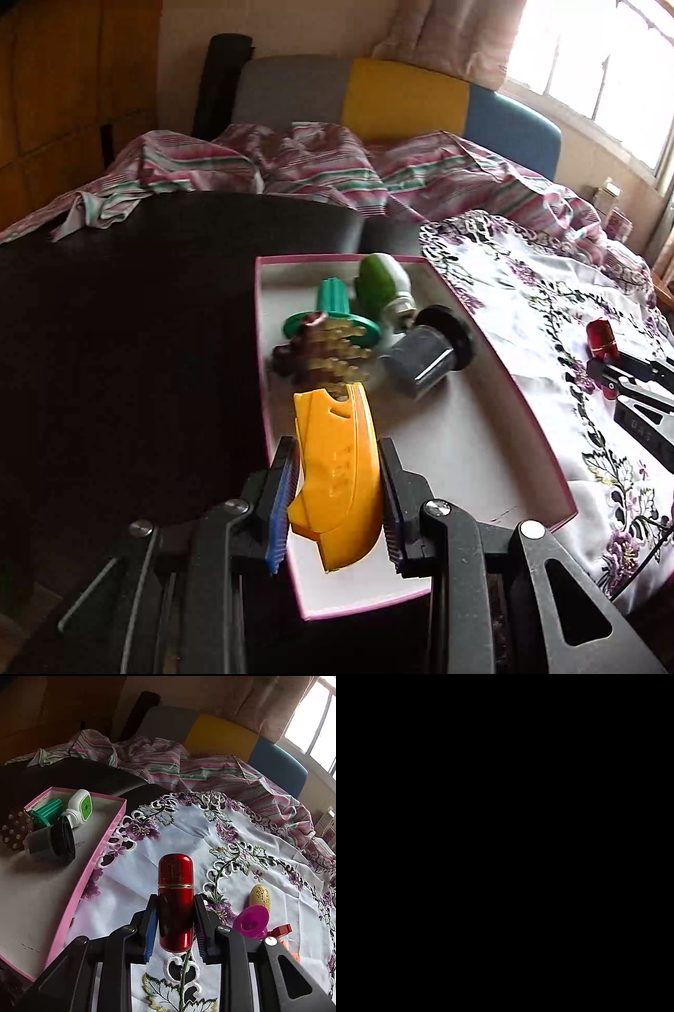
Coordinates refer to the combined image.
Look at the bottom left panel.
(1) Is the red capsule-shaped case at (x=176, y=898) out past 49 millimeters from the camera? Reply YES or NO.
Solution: YES
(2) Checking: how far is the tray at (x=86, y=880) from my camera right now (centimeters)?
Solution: That's 16.0 centimeters.
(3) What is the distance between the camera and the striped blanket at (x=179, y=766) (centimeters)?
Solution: Roughly 60.7 centimeters from the viewpoint.
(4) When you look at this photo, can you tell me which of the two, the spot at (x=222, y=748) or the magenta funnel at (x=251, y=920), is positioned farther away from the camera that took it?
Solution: Farther: the spot at (x=222, y=748)
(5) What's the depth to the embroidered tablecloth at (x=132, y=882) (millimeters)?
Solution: Maybe 195 millimeters.
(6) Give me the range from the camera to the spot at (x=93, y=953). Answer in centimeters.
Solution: 5.9 centimeters from the camera.
